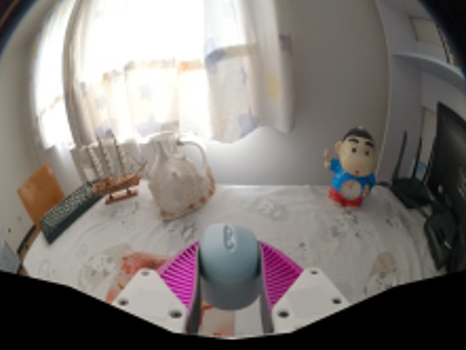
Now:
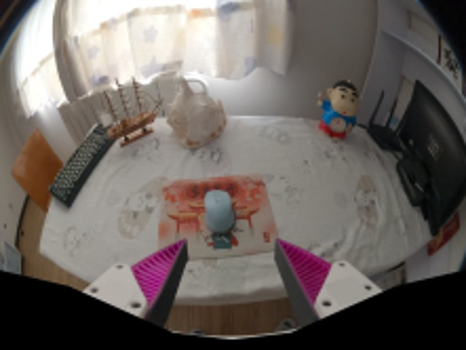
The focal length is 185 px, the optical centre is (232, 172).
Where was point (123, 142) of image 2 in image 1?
[108, 199]
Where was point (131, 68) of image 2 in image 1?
[129, 125]
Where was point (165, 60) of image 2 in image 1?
[162, 119]
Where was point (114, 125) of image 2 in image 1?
[98, 181]
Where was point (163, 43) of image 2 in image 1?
[160, 100]
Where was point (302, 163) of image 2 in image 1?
[296, 246]
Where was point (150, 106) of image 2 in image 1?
[134, 168]
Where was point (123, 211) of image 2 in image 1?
[85, 266]
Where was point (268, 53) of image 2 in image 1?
[269, 109]
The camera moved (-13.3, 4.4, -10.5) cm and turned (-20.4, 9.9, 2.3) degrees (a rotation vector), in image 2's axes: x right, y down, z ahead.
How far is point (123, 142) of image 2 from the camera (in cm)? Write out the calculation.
In image 1: (108, 199)
Lens distortion: too large to triangulate
Depth by eye ≈ 54.5 cm
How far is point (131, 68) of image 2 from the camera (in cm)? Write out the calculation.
In image 1: (129, 125)
Lens distortion: too large to triangulate
Depth by eye ≈ 60.3 cm
